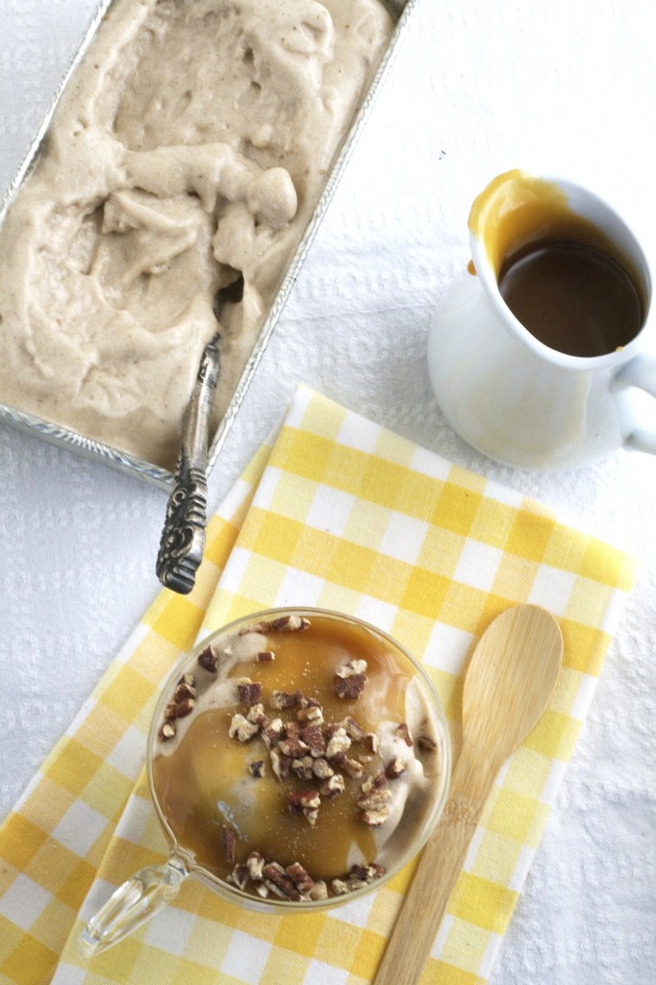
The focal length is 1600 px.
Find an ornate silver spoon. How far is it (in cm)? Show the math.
Location: (189, 485)
Opposite edges: (175, 591), (216, 333)
Size in the image = sqrt((216 - 175)^2 + (591 - 333)^2) = 261 px
Physical size ≈ 10.5 cm
Distance = focal length * physical size / size in the image = 1600 * 10.5 / 261 = 64.4 cm
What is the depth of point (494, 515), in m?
0.71
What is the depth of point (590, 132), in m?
0.75
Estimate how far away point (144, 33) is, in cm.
69.7
